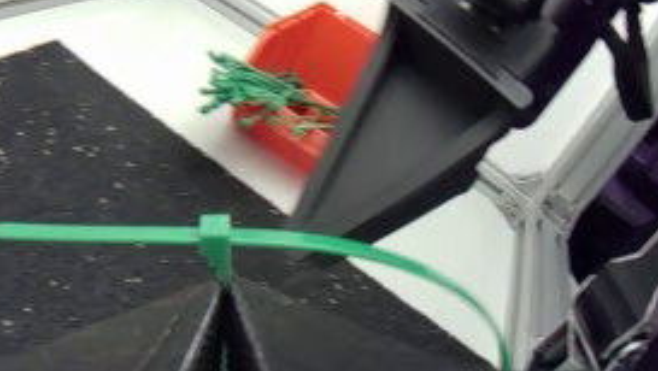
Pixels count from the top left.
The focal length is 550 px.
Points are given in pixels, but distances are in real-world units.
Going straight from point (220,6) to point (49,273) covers 62 cm.
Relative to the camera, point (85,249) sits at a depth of 36 cm.
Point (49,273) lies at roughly 33 cm from the camera.
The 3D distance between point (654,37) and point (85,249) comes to 75 cm.
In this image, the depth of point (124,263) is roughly 37 cm.
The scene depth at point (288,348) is 7 cm.
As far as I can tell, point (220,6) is 84 cm from the camera.
